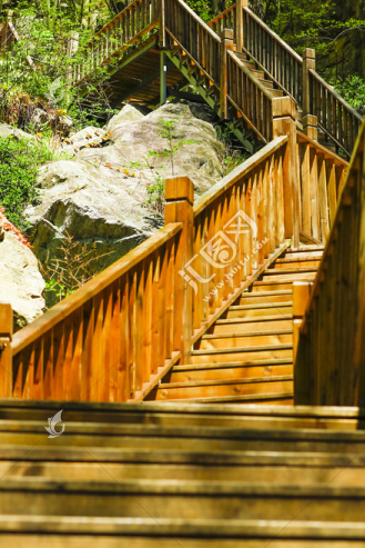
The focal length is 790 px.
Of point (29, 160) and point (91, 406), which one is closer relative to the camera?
point (91, 406)

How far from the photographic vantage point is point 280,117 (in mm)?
8970

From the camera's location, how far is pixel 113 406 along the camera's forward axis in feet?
9.36

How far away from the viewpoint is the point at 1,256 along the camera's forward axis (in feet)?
30.5

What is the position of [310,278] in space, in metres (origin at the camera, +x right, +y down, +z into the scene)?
(1.35, 0.05, 8.29)

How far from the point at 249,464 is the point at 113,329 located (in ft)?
9.44

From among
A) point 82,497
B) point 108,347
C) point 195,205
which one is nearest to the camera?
point 82,497

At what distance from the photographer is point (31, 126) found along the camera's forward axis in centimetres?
1561

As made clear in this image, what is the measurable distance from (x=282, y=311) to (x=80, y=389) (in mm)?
3344

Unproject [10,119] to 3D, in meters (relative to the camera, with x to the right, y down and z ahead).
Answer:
(-3.33, -3.00, 15.47)

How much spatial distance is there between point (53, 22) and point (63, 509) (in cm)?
1845

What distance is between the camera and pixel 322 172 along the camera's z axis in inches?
398

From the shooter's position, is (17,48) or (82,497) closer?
(82,497)

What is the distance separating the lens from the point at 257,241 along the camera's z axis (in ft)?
28.0

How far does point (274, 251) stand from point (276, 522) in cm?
733

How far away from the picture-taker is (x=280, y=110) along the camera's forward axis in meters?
9.07

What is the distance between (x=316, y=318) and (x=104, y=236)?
738 cm

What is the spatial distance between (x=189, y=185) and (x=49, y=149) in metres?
8.57

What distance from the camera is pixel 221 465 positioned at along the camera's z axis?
7.20 ft

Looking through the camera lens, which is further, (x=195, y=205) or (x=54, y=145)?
(x=54, y=145)

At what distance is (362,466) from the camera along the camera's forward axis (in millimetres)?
2277

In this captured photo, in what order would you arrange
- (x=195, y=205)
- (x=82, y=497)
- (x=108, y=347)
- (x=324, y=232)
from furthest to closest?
(x=324, y=232) > (x=195, y=205) > (x=108, y=347) > (x=82, y=497)

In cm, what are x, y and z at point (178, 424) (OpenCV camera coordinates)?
(-1, 53, 284)
